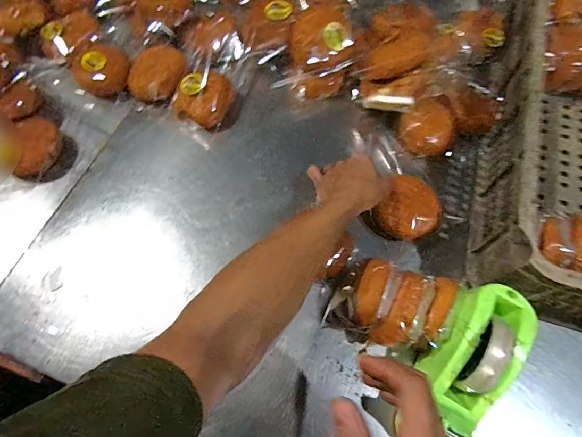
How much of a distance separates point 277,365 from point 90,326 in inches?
10.01

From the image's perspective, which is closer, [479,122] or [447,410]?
[447,410]

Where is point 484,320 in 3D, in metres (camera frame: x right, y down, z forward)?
(0.208, 0.110, 0.399)

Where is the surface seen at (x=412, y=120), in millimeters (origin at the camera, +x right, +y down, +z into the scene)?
(192, -155, 608)

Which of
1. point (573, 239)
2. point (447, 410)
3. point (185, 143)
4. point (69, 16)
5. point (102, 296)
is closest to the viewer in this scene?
point (447, 410)

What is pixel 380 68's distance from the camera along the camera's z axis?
2.067ft

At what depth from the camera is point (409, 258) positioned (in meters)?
0.54

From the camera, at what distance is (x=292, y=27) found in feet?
2.06

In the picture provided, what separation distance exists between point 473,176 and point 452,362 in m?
0.32

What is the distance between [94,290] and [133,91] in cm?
33.2

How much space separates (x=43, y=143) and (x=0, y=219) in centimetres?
12.7

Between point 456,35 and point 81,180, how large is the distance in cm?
67.2

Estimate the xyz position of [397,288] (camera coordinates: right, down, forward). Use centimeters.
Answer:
(12.3, 8.2, 43.4)

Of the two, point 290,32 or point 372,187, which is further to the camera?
point 290,32

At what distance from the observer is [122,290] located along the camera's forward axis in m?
0.51

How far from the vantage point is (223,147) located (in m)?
0.60

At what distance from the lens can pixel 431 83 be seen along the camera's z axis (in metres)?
0.60

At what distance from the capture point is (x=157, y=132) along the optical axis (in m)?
0.62

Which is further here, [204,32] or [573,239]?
[204,32]

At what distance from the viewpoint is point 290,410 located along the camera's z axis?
0.46 meters

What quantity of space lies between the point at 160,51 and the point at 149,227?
0.30 metres

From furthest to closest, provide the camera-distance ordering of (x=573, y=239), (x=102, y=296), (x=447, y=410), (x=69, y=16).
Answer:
(x=69, y=16), (x=102, y=296), (x=573, y=239), (x=447, y=410)

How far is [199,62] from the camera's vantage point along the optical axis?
0.64m
